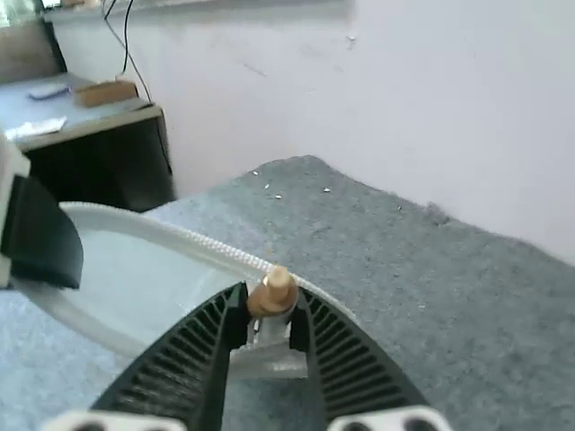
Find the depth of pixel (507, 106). around 0.376 meters
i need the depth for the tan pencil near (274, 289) around 0.117 meters
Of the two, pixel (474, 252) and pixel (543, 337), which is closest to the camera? pixel (543, 337)
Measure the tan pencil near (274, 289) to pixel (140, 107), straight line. around 1.083 meters
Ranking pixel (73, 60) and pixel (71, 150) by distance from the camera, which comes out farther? pixel (73, 60)
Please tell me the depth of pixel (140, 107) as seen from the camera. around 1.073 meters
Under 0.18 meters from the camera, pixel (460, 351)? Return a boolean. false
